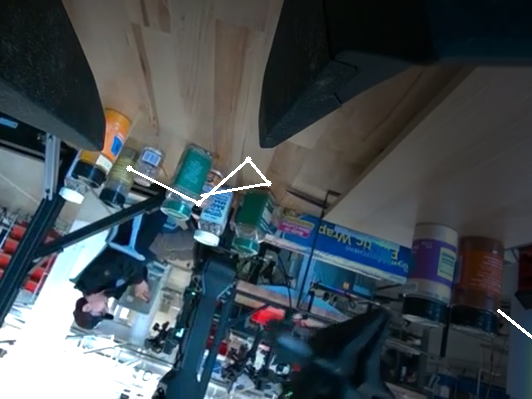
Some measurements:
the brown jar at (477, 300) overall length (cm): 10.8
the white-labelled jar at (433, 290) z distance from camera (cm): 38.9
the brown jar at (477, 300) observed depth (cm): 38.5
